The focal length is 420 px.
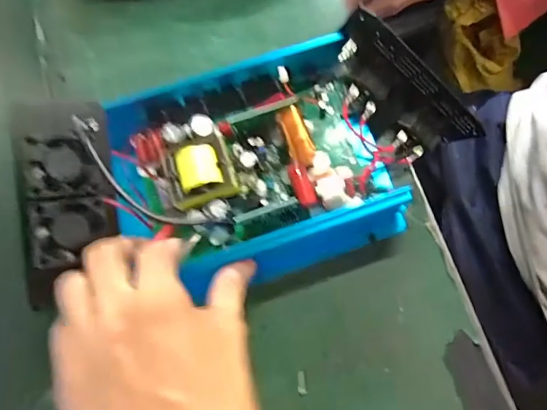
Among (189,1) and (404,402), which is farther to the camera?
(189,1)

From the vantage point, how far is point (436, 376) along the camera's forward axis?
0.950 ft

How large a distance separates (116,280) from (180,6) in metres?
0.29

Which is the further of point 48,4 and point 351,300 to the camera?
point 48,4

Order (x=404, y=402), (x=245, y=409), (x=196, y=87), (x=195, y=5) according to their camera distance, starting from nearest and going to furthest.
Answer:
(x=245, y=409), (x=404, y=402), (x=196, y=87), (x=195, y=5)

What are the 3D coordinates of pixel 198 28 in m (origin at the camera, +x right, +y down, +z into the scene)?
(-0.069, -0.168, 0.402)

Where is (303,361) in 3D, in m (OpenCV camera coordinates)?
(0.024, 0.112, 0.307)

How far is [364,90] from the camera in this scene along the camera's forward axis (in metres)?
0.32

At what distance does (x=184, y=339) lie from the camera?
8.23 inches

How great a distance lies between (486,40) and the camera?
3.353ft

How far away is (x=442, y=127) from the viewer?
33.0cm

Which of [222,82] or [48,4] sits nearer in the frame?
[222,82]

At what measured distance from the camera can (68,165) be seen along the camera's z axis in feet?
0.96

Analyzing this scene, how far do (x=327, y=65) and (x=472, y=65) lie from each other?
82.7 cm

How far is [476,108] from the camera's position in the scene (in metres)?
0.48

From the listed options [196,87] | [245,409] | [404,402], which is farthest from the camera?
[196,87]

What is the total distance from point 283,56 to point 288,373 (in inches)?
9.28

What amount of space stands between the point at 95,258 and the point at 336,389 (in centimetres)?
18.1

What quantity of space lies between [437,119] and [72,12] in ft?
1.18

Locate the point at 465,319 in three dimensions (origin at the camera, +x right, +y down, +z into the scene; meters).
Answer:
(0.145, 0.086, 0.298)

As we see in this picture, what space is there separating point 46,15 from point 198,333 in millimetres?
369

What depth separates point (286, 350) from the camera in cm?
31.0

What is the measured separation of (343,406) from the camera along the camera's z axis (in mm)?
297
